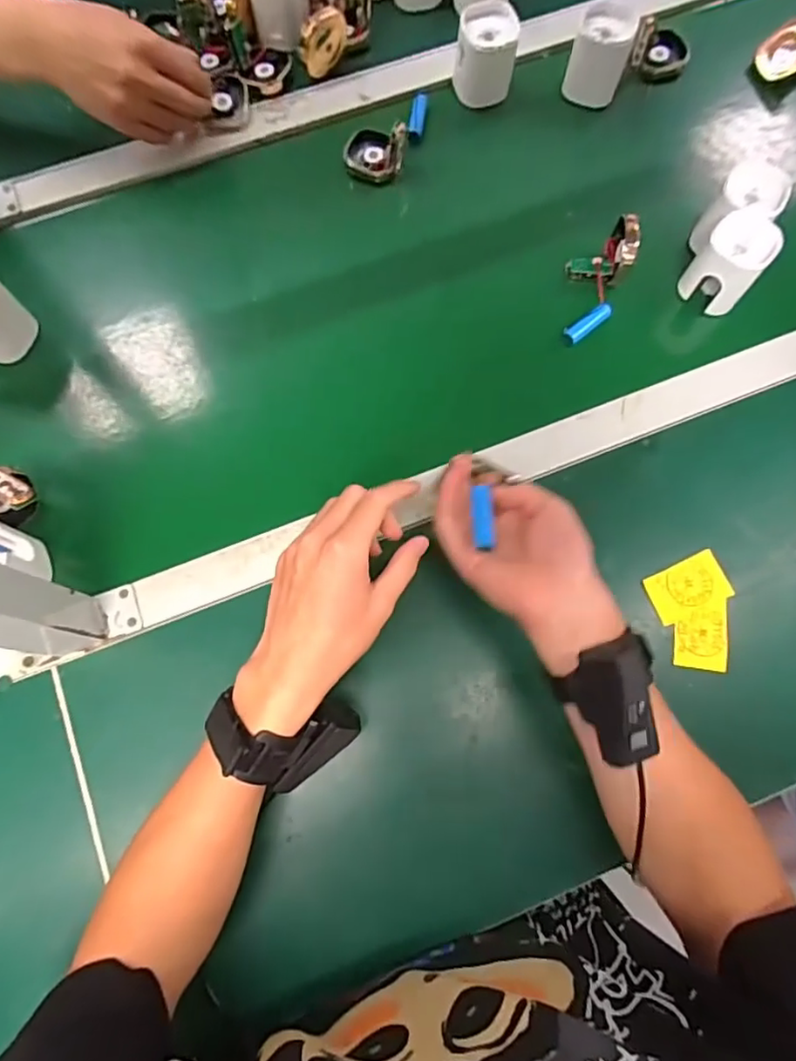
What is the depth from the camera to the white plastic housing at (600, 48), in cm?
60.0
